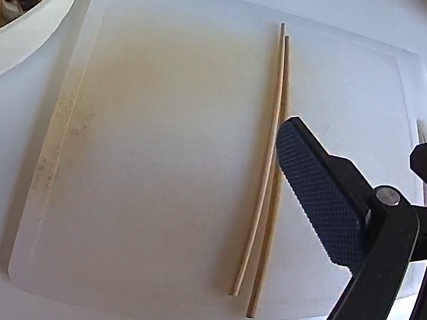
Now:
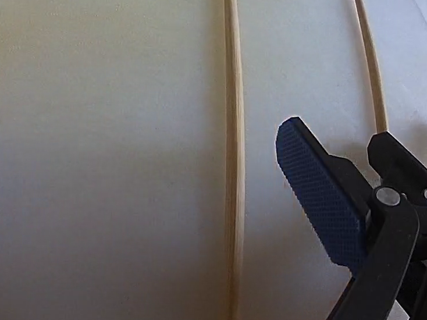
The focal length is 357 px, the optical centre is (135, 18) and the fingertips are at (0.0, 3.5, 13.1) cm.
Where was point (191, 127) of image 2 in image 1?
[241, 158]
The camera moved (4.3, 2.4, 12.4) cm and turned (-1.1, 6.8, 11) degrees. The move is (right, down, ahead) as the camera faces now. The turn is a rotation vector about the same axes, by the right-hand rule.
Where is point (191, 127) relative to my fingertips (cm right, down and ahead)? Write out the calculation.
Same point in image 1: (241, 158)
Lens distortion: too large to triangulate
Estimated depth ~ 13.7 cm
Right of the camera ~ 2.3 cm
Down from the camera ~ 4.3 cm
Offset = (right, down, depth) - fingertips = (2.3, 4.3, 13.7) - (0.0, 3.5, 13.1) = (2.3, 0.8, 0.6) cm
Is that point where the fingertips would close? maybe
